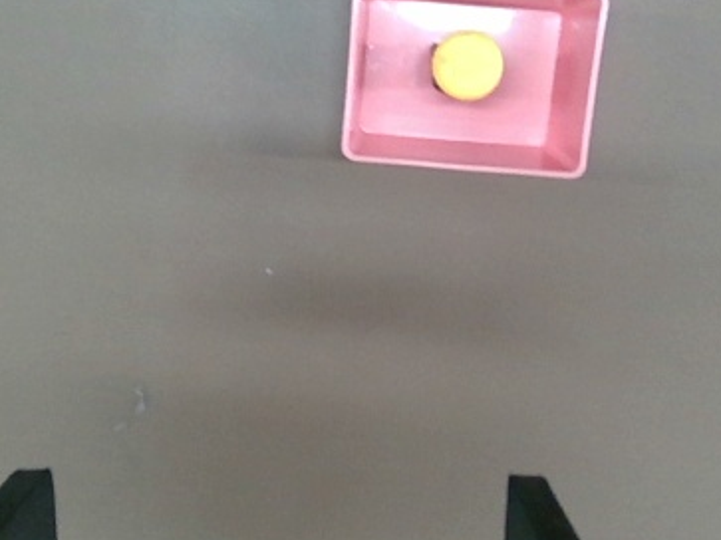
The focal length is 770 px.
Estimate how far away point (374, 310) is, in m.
0.55
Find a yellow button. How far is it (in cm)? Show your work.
Position in the image: (467, 64)
Edges: (432, 66), (503, 66)
Size in pixels = 503 - 432 = 71 px
Real size ~ 4.0 cm
Distance from the camera = focal length * real size / size in pixels = 770 * 4.0 / 71 = 43.4 cm
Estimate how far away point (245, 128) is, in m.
0.53
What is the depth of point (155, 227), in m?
0.54
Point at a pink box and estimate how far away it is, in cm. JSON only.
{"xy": [529, 132], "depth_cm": 52.1}
